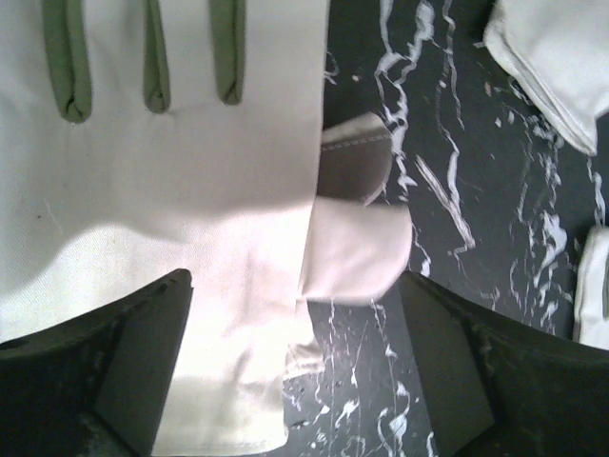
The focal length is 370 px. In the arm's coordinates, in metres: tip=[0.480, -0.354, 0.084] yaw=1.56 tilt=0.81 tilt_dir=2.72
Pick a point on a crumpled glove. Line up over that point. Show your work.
Crumpled glove: pixel (162, 190)
Spot straight below the gripper: (272, 263)
Gap right in the image: about -0.046 m
Gap up in the image: about 0.035 m
Image right, in the arm's axes = (cos(yaw), sin(yaw)) = (cos(1.56), sin(1.56)) = (0.011, 1.000)
Image up, in the arm's axes = (-sin(yaw), cos(yaw)) = (-1.000, 0.011)
Move = gap right * image right + gap up * image up = -0.046 * (0.011, 1.000) + 0.035 * (-1.000, 0.011) = (-0.036, -0.046) m
Target = tip + move = (0.480, -0.354) + (-0.036, -0.046) = (0.444, -0.400) m
Length of the move = sqrt((-0.036)^2 + (-0.046)^2) = 0.058 m
Lined up to begin with (within 0.02 m)? 0.058 >= 0.02, so no
